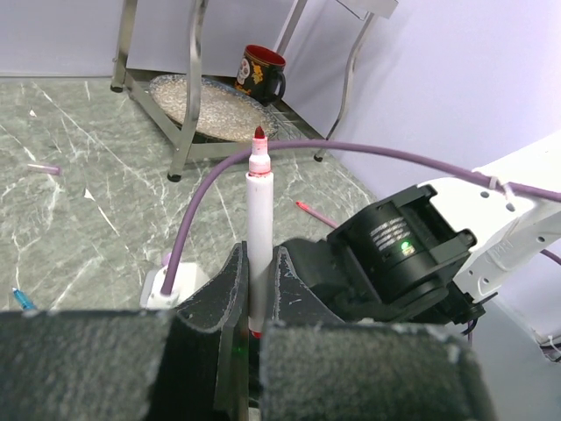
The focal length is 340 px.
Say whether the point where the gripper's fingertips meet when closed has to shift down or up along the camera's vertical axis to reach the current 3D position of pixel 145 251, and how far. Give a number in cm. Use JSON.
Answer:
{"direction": "down", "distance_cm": 3.6}

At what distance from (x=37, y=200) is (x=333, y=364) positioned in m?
0.55

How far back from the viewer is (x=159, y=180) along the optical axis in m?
0.58

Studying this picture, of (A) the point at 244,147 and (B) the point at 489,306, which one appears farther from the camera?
(B) the point at 489,306

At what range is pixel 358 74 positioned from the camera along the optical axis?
851mm

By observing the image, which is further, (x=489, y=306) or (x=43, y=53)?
(x=489, y=306)

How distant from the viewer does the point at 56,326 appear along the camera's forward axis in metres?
0.03

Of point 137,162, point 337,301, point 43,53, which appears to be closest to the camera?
point 337,301

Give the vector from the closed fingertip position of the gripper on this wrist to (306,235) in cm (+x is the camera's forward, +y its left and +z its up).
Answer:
(50.0, -5.7, -2.5)

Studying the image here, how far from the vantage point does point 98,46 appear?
681mm

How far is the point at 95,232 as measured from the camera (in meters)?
0.47

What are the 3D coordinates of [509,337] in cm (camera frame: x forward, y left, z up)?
(70.7, -48.0, -25.9)

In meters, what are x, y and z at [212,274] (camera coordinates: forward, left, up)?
(0.503, 0.098, -0.090)

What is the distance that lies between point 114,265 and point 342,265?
0.33 metres

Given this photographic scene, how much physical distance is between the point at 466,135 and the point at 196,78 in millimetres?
579

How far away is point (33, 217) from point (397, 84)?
75.9 centimetres

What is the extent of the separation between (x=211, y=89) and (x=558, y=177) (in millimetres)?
707

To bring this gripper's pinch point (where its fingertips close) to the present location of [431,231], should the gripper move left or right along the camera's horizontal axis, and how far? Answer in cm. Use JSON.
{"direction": "right", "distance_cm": 11.6}

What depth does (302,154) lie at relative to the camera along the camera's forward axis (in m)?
0.84

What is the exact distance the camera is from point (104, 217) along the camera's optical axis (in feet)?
1.60

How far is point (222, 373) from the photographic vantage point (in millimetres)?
55

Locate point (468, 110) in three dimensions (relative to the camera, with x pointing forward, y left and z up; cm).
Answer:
(72.0, -40.0, 21.5)

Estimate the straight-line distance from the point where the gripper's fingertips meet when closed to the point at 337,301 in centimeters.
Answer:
10.4

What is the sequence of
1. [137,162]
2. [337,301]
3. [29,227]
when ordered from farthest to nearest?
1. [137,162]
2. [29,227]
3. [337,301]

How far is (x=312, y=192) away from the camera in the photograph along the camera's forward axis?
2.472 ft

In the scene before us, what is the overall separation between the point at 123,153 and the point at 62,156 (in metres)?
0.09

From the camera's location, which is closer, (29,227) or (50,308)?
(50,308)
